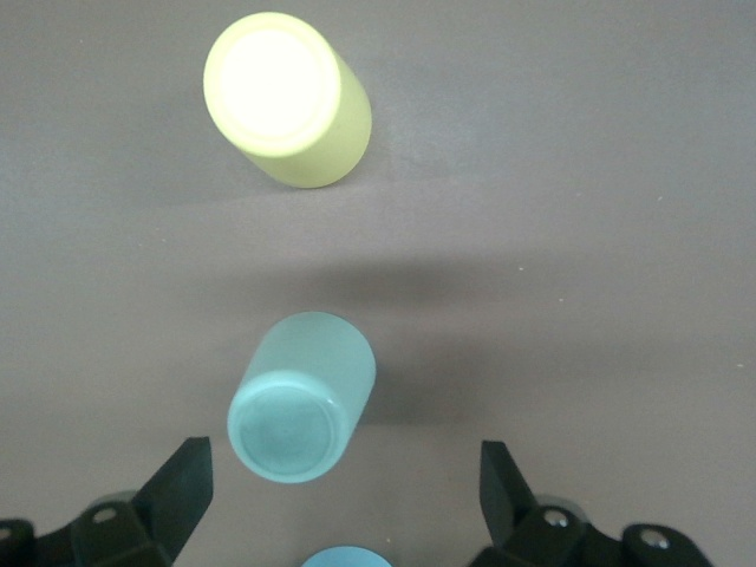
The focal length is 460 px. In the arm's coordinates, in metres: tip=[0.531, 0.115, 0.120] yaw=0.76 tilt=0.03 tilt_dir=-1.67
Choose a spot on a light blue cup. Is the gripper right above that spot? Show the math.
Light blue cup: at (300, 398)
Going straight down, the gripper lands at: (362, 380)
Error right in the picture ~ -0.025 m
Error up in the picture ~ 0.006 m (as if seen from straight overhead; perspective puts the point's pixel below the landing spot)
Picture right, in the arm's axes = (cos(yaw), sin(yaw)) = (cos(0.76), sin(0.76)) = (0.725, 0.689)
Picture up, in the arm's axes = (-sin(yaw), cos(yaw)) = (-0.689, 0.725)
Move = error right * picture right + error up * picture up = -0.025 * (0.725, 0.689) + 0.006 * (-0.689, 0.725) = (-0.022, -0.013) m
Target = tip + move = (0.531, 0.115) + (-0.022, -0.013) = (0.509, 0.102) m
Distance to move = sqrt((-0.022)**2 + (-0.013)**2) = 0.026 m
Lined up (within 0.02 m)? 0.026 >= 0.02, so no
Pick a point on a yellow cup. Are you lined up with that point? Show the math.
Yellow cup: at (285, 99)
Going straight down, the gripper lands at: (362, 380)
Error right in the picture ~ -0.026 m
Error up in the picture ~ 0.131 m
Picture right, in the arm's axes = (cos(yaw), sin(yaw)) = (cos(0.76), sin(0.76)) = (0.725, 0.689)
Picture up, in the arm's axes = (-sin(yaw), cos(yaw)) = (-0.689, 0.725)
Move = error right * picture right + error up * picture up = -0.026 * (0.725, 0.689) + 0.131 * (-0.689, 0.725) = (-0.109, 0.077) m
Target = tip + move = (0.531, 0.115) + (-0.109, 0.077) = (0.422, 0.192) m
Distance to move = sqrt((-0.109)**2 + 0.077**2) = 0.133 m
Lined up (within 0.02 m)? 0.133 >= 0.02, so no
